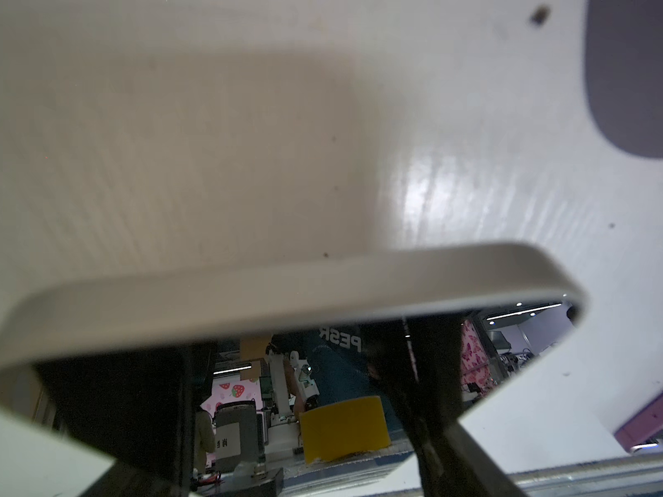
[INFO] far object the spot at x=62, y=463 vs the spot at x=572, y=423: spot at x=572, y=423
[INFO] the spot at x=28, y=478 depth from viewpoint (millimetres): 107
[INFO] the spot at x=13, y=431/the spot at x=633, y=74 closer to camera: spot at x=633, y=74
[INFO] the spot at x=573, y=125 z distance from camera (millimetres): 62
[INFO] sensor-to-spot at x=350, y=186 distance (millimetres): 62
